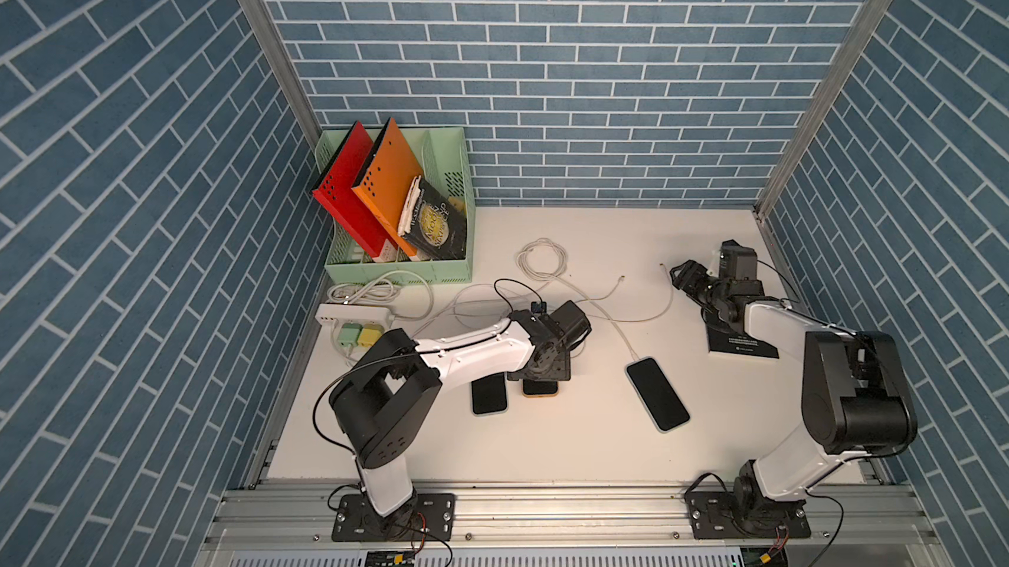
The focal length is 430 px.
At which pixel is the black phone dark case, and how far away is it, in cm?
(649, 381), 90.7 cm
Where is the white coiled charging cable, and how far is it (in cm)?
(540, 259), 111.8 cm
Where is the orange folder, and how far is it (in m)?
(387, 179), 0.949 m
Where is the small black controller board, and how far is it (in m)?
(376, 561), 0.738 m
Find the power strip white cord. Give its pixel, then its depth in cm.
(377, 288), 100.4 cm
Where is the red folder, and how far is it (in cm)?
(335, 188), 87.6 cm
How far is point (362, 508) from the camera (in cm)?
75.4
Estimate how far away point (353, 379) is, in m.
0.489
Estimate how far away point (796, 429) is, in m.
0.569
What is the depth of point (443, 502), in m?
0.762
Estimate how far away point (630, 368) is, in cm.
92.8
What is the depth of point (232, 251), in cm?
79.0
